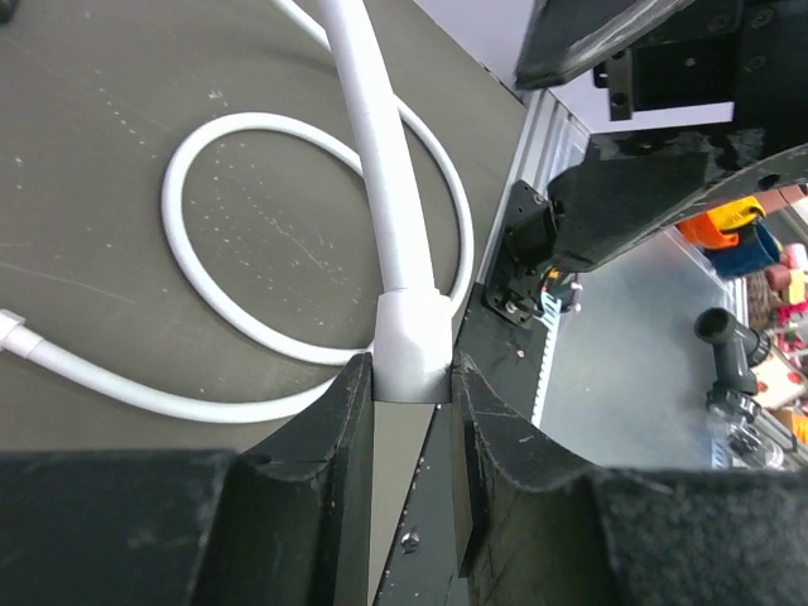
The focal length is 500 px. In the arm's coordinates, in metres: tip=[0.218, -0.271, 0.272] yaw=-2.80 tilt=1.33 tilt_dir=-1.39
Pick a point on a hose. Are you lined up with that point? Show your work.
Hose: pixel (18, 340)
Where the gripper would land if it went straight down: (413, 367)
Offset right in the image ≈ -0.132 m
Offset up in the image ≈ 0.052 m
Image right, in the arm's axes = (cos(yaw), sin(yaw)) = (cos(-2.80), sin(-2.80)) = (-0.942, -0.335)
Image up, in the arm's axes = (-sin(yaw), cos(yaw)) = (0.335, -0.942)
Move = offset right × image right + offset up × image up = -0.132 × (-0.942, -0.335) + 0.052 × (0.335, -0.942) = (0.142, -0.005) m
Target = tip + move = (0.218, -0.271) + (0.142, -0.005) = (0.360, -0.276) m
Distance to move = √(0.142² + (-0.005)²) = 0.142 m
Lined up (within 0.02 m)? 0.142 ≥ 0.02, so no
